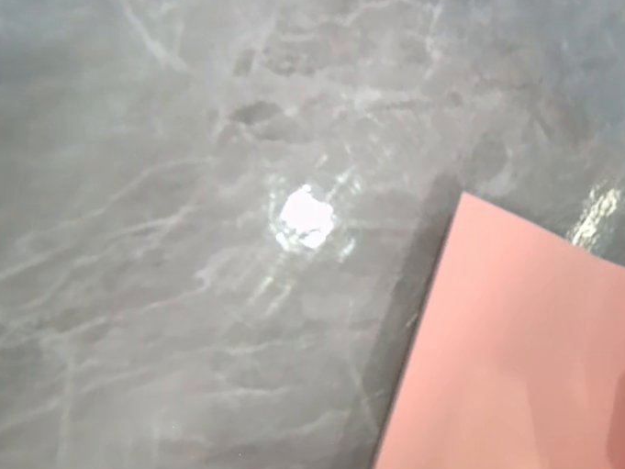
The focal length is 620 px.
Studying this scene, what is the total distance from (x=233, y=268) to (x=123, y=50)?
0.04 metres

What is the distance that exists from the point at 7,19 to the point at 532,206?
0.09m

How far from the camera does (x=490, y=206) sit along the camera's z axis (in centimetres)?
11.3

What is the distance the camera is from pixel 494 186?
11.6 centimetres

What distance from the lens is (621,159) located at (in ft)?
0.39

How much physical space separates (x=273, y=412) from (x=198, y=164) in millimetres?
41

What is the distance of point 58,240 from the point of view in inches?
4.37

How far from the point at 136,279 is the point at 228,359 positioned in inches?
0.74

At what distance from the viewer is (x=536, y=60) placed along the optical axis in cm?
12.1

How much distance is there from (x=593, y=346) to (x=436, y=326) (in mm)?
31

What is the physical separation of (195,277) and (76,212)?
0.065 ft

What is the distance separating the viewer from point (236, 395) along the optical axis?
0.11 meters

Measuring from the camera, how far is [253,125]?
0.380ft

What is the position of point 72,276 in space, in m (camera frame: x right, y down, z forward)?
(-0.035, 0.007, 0.110)

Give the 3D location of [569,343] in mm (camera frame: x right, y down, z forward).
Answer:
(48, 19, 107)

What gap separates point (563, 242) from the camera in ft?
0.37

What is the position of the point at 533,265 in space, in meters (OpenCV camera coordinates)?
(0.041, 0.005, 0.110)

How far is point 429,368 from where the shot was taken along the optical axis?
107 millimetres
